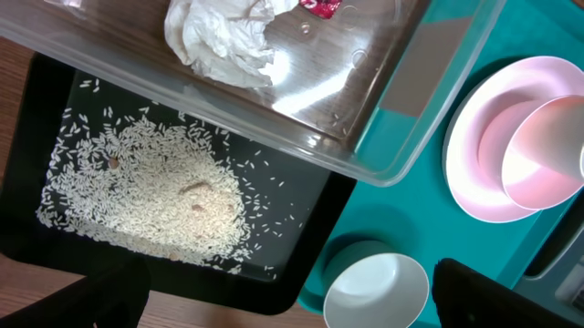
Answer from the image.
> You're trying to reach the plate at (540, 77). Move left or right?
My answer: right.
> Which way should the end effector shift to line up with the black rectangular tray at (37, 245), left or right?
Left, I think.
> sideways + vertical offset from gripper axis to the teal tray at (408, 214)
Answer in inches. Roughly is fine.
To line the gripper up with the teal tray at (408, 214) in its own frame, it should move 5 inches to the right and 5 inches down.
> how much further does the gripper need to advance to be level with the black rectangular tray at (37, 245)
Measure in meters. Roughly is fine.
0.14 meters forward.
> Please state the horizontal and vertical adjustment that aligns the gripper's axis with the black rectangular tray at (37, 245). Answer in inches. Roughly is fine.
The gripper should go 9 inches to the left and 5 inches down.
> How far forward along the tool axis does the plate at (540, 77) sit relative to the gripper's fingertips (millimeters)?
246 millimeters more.
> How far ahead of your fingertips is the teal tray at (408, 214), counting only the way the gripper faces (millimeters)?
Still 215 millimeters.
